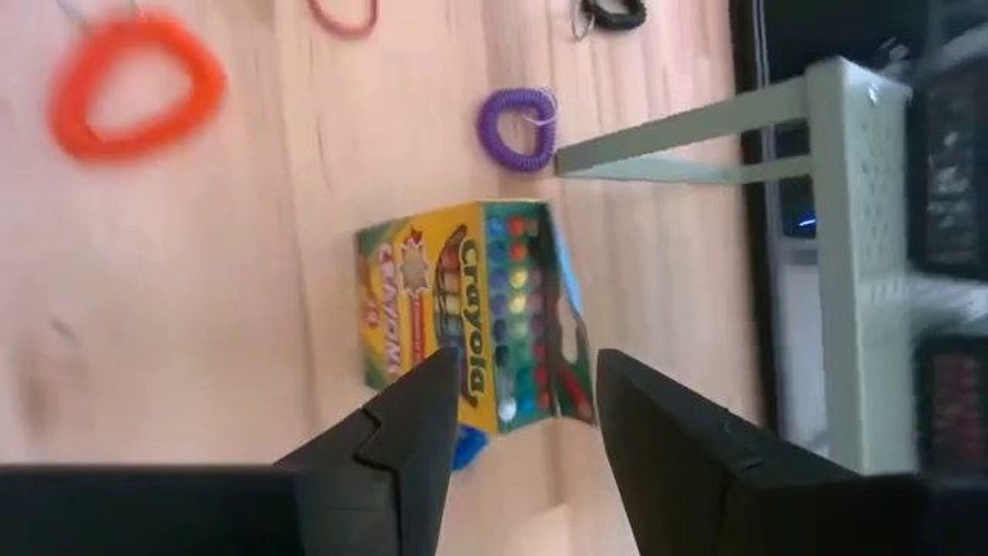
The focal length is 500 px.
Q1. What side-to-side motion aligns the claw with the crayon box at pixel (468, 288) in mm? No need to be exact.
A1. 17 to the left

